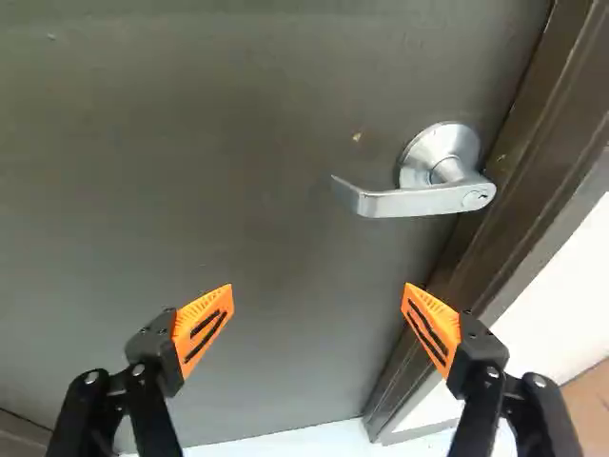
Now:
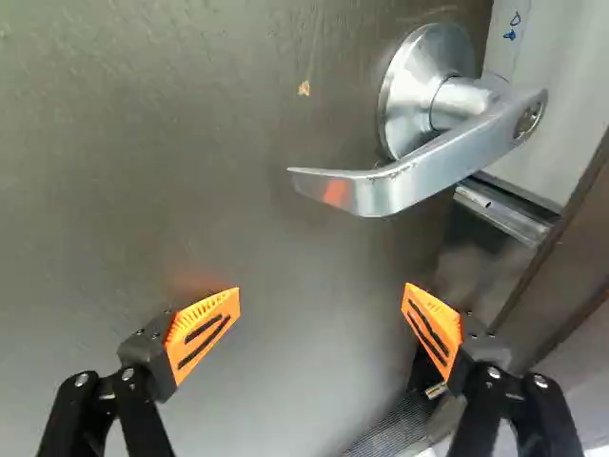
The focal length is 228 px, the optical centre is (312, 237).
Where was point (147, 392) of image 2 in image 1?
on the gripper
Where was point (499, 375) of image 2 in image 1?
on the gripper
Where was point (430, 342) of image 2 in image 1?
on the gripper
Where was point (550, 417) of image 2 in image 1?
on the gripper
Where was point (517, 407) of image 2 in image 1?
on the gripper
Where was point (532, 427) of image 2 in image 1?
on the gripper
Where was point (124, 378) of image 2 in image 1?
on the gripper
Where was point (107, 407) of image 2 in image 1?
on the gripper
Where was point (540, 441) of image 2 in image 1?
on the gripper
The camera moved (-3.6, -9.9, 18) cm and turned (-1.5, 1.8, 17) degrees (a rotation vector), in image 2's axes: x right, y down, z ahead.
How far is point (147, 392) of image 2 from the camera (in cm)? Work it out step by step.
Same point in image 1: it moves with the camera, so can't triangulate
Depth by eye ≈ 9.4 cm
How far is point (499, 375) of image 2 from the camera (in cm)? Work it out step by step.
Same point in image 1: it moves with the camera, so can't triangulate
Depth by eye ≈ 10.2 cm
